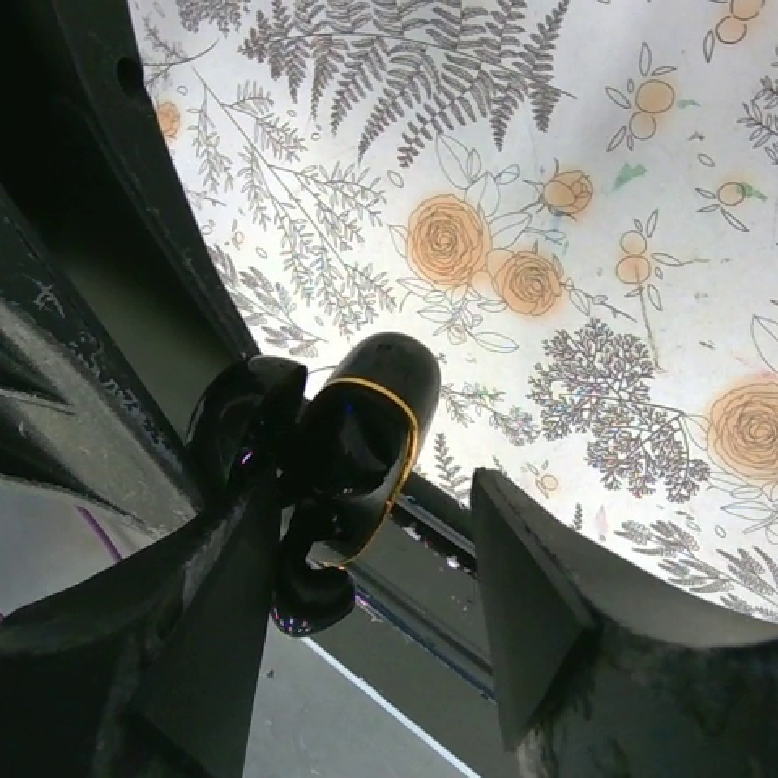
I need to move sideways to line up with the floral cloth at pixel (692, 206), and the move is 113 millimetres to the right.
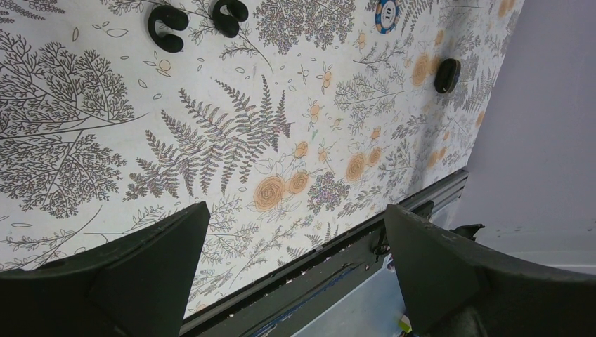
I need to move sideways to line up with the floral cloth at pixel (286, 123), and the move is 11 millimetres to the left.
